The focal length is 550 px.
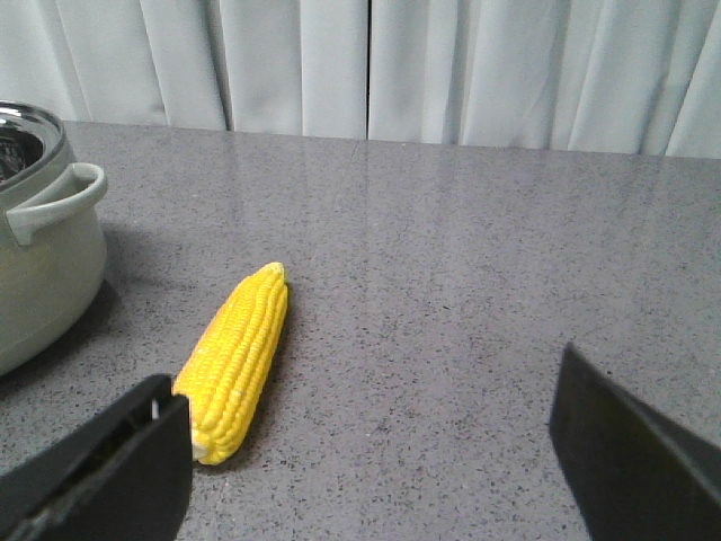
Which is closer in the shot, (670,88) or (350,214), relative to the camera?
(350,214)

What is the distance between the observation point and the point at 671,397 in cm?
37.7

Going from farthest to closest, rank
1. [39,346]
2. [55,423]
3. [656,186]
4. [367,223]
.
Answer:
[656,186]
[367,223]
[39,346]
[55,423]

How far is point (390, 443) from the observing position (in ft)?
1.125

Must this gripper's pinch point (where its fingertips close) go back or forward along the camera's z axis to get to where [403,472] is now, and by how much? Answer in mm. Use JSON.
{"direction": "forward", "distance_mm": 209}

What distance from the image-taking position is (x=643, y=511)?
0.272 feet

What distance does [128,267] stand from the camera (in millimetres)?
501

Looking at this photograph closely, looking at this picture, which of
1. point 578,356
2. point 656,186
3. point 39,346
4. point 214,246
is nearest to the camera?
point 578,356

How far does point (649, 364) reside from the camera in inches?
15.87

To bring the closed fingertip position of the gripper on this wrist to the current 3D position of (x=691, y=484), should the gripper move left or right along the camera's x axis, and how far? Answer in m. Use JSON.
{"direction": "right", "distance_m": 0.040}

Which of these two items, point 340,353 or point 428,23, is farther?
point 428,23

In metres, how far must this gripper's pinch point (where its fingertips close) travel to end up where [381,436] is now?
0.244

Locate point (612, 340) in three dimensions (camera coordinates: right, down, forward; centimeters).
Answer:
(19.4, 6.3, 42.4)

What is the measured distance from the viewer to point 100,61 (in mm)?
757

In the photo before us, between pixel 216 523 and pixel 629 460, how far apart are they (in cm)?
26.7

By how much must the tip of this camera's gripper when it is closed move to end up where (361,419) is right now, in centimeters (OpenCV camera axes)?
(0.0, 7.2, 24.1)

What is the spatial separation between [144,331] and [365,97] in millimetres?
447

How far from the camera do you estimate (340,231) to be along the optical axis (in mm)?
559

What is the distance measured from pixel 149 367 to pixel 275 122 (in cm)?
47.1

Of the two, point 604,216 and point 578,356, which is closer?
point 578,356

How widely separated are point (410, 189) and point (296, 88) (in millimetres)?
240

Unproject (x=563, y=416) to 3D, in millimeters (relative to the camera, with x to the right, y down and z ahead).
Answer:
(40, 31, 109)

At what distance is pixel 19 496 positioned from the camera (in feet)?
0.237

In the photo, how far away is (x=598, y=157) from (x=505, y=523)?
1.815 feet

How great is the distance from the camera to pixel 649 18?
0.639m

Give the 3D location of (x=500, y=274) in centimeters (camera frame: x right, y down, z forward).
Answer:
(12.8, 1.5, 49.6)

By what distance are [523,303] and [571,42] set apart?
1.241 feet
